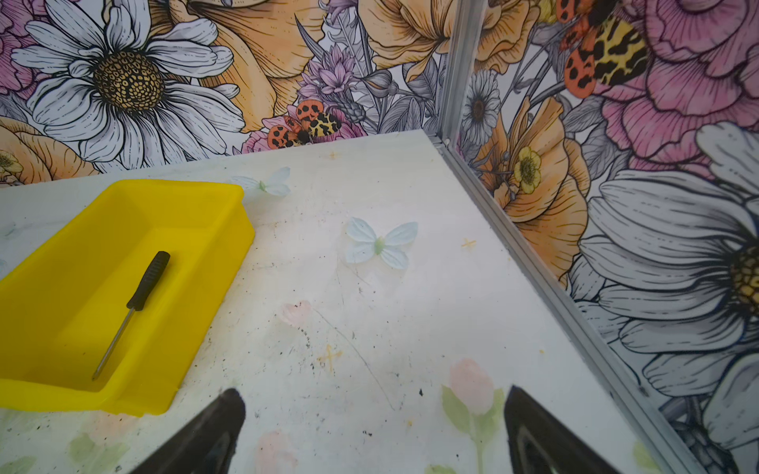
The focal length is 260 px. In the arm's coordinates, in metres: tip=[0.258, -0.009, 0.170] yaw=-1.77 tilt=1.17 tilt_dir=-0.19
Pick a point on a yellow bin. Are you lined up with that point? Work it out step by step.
Yellow bin: at (67, 292)
Going straight down, the gripper lands at: (374, 452)
Gap right in the picture ≈ -0.341 m
Gap up in the picture ≈ 0.138 m
Picture right, in the arm's axes = (cos(yaw), sin(yaw)) = (cos(-1.77), sin(-1.77)) = (-0.198, -0.980)
Picture up, in the arm's axes = (-sin(yaw), cos(yaw)) = (0.980, -0.198)
Move = gap right × picture right + gap up × picture up = -0.341 × (-0.198, -0.980) + 0.138 × (0.980, -0.198) = (0.203, 0.307) m
New position = tip + move = (0.258, -0.009) + (0.203, 0.307) = (0.461, 0.298) m
Distance to move = √(0.203² + 0.307²) = 0.368 m
Lined up (within 0.02 m)? 0.368 ≥ 0.02, so no
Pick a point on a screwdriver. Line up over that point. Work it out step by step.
Screwdriver: at (156, 267)
Going straight down, the gripper lands at: (374, 452)
Gap right in the picture ≈ -0.266 m
Gap up in the picture ≈ 0.177 m
Picture right, in the arm's axes = (cos(yaw), sin(yaw)) = (cos(-1.77), sin(-1.77)) = (-0.198, -0.980)
Picture up, in the arm's axes = (-sin(yaw), cos(yaw)) = (0.980, -0.198)
Move = gap right × picture right + gap up × picture up = -0.266 × (-0.198, -0.980) + 0.177 × (0.980, -0.198) = (0.226, 0.226) m
New position = tip + move = (0.258, -0.009) + (0.226, 0.226) = (0.484, 0.217) m
Distance to move = √(0.226² + 0.226²) = 0.320 m
Already lined up (within 0.02 m)? 0.320 ≥ 0.02, so no
